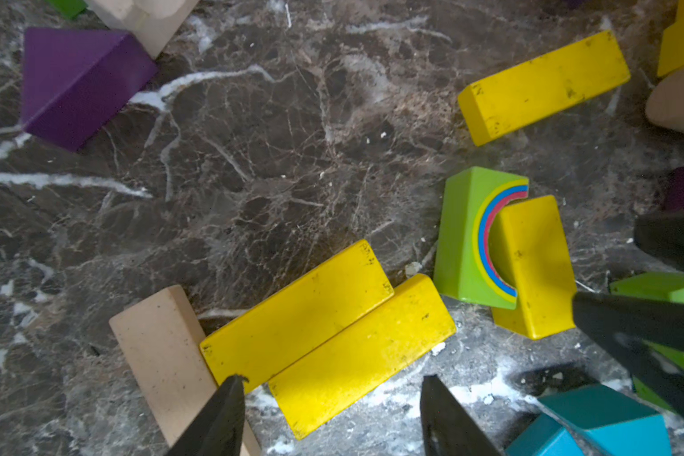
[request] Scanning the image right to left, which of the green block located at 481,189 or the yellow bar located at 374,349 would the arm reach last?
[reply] The yellow bar.
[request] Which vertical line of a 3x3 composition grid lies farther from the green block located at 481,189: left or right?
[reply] Left.
